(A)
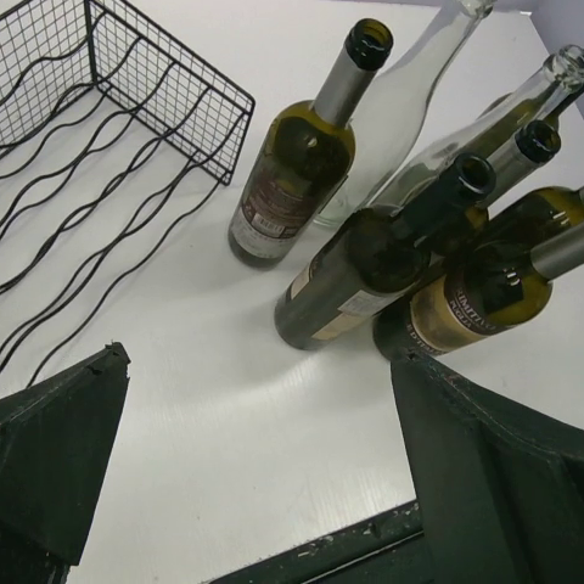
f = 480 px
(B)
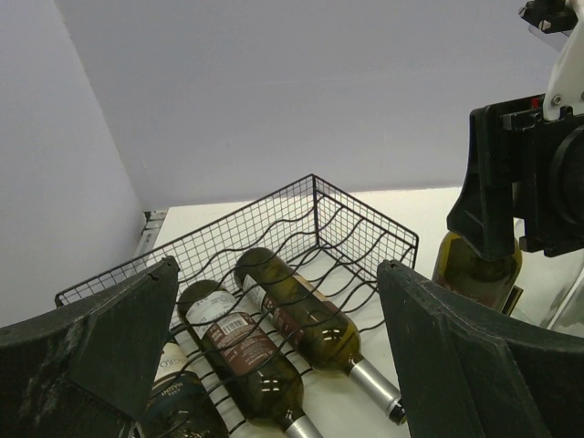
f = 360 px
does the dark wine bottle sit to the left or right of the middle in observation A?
Right

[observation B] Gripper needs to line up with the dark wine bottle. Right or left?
Right

